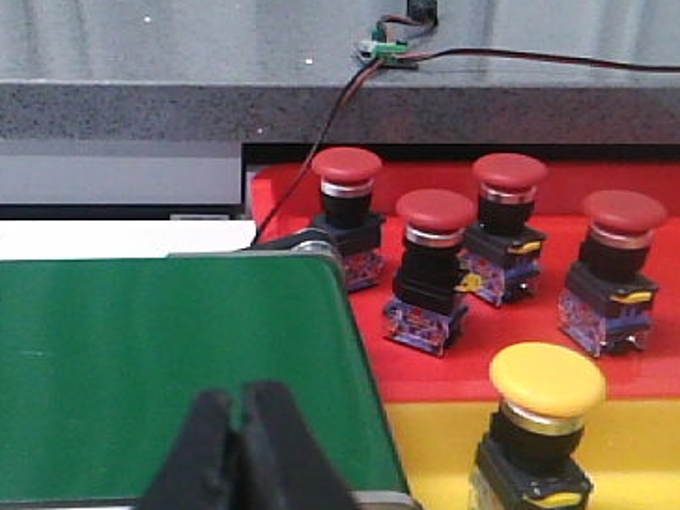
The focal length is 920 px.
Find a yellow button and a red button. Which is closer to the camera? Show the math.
Yellow button: at (546, 378), depth ~ 31.3 cm
Red button: at (339, 163), depth ~ 49.0 cm
Comparison: 31.3 < 49.0
Answer: yellow button
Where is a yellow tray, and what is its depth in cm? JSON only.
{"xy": [662, 460], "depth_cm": 38.1}
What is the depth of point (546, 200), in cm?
60.0
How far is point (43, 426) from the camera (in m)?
0.30
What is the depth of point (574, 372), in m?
0.32
